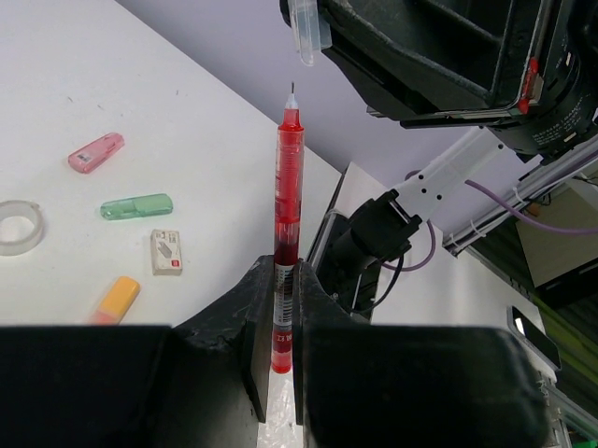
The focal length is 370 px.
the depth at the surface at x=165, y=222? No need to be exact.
Around 46cm.

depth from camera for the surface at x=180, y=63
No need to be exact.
Around 69cm.

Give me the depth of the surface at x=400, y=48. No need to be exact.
Around 12cm.

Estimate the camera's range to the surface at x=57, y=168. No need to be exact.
Around 43cm.

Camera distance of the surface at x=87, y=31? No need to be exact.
Around 60cm.

